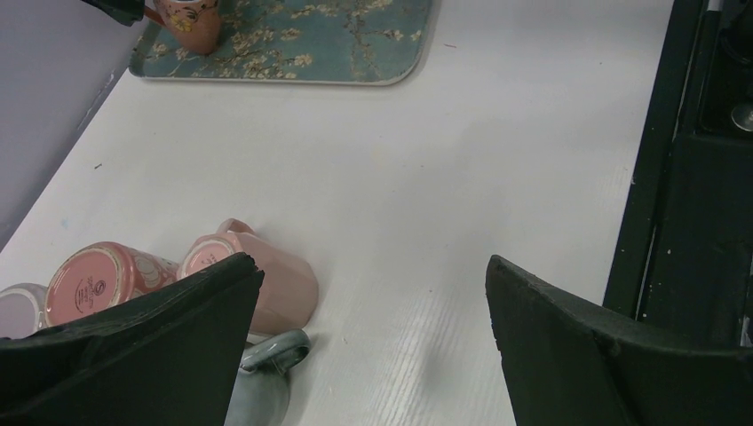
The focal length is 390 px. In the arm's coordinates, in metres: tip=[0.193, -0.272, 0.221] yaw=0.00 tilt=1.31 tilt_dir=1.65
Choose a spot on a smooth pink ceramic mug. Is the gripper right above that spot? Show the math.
Smooth pink ceramic mug: pixel (111, 272)
Spot straight below the gripper: (440, 329)
Offset right in the picture ≈ -0.246 m
Offset up in the picture ≈ 0.033 m
Picture right, in the arm's axes = (cos(yaw), sin(yaw)) = (cos(0.00), sin(0.00)) = (1.000, 0.000)
Picture up, in the arm's axes = (-sin(yaw), cos(yaw)) = (0.000, 1.000)
Move = offset right × picture right + offset up × picture up = -0.246 × (1.000, 0.000) + 0.033 × (0.000, 1.000) = (-0.246, 0.033) m
Target = tip + move = (0.193, -0.272) + (-0.246, 0.033) = (-0.053, -0.239) m
Length of the move = √((-0.246)² + 0.033²) = 0.248 m
Lined up (within 0.02 m)? 0.248 ≥ 0.02, so no
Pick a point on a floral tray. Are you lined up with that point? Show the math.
Floral tray: pixel (341, 40)
Spot straight below the gripper: (440, 329)
Offset right in the picture ≈ -0.106 m
Offset up in the picture ≈ 0.354 m
Picture right, in the arm's axes = (cos(yaw), sin(yaw)) = (cos(0.00), sin(0.00)) = (1.000, 0.000)
Picture up, in the arm's axes = (-sin(yaw), cos(yaw)) = (0.000, 1.000)
Move = offset right × picture right + offset up × picture up = -0.106 × (1.000, 0.000) + 0.354 × (0.000, 1.000) = (-0.106, 0.354) m
Target = tip + move = (0.193, -0.272) + (-0.106, 0.354) = (0.087, 0.082) m
Length of the move = √((-0.106)² + 0.354²) = 0.370 m
Lined up (within 0.02 m)? 0.370 ≥ 0.02, so no
